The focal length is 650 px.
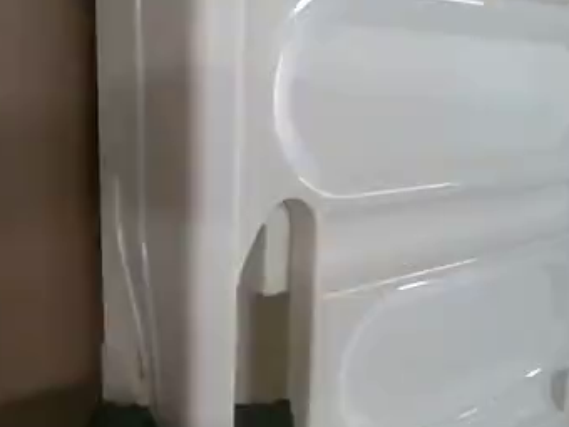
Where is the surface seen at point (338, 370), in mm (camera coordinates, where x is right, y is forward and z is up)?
(16, 192, -47)

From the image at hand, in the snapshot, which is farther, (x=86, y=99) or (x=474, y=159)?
(x=474, y=159)

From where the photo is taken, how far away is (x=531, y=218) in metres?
0.25

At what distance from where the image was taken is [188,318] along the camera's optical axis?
12.5 centimetres

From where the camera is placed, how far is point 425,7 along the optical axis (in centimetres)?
18.9

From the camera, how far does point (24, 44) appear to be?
149 millimetres

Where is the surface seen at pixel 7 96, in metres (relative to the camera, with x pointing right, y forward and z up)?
(-0.066, 0.149, 0.028)

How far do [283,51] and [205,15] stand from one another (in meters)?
0.04

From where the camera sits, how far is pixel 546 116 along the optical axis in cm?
24.0

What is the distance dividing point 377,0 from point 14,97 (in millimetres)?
97

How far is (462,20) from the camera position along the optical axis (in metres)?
0.20

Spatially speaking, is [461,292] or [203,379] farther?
[461,292]

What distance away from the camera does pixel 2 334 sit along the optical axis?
0.515 feet

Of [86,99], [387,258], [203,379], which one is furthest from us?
[387,258]

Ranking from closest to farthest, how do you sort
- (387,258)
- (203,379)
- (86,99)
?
(203,379), (86,99), (387,258)

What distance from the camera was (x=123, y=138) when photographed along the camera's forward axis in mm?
146

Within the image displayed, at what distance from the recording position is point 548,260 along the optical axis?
25.8 cm

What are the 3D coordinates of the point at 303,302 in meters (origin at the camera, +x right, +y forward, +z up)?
(0.005, 0.179, -0.024)

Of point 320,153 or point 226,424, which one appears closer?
point 226,424

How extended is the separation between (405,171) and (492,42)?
5.5 centimetres

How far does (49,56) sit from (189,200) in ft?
0.20

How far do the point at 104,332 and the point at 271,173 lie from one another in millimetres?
59

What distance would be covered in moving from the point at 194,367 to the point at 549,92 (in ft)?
0.57
